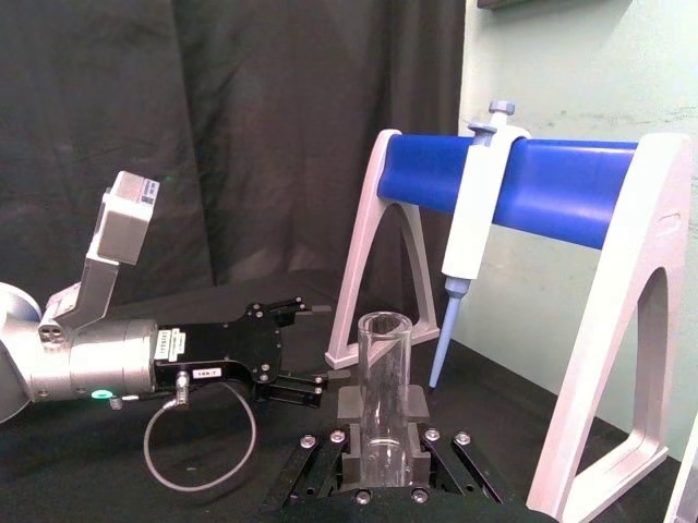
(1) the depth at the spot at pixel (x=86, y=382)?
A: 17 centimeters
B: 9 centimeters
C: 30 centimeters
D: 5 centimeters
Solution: C
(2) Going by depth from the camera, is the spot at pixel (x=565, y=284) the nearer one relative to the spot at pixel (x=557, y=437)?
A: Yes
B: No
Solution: B
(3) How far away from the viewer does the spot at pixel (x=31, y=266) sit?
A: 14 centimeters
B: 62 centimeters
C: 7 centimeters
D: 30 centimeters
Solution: B
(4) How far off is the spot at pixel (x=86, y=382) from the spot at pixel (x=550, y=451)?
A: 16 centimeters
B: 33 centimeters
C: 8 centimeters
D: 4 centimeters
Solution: B
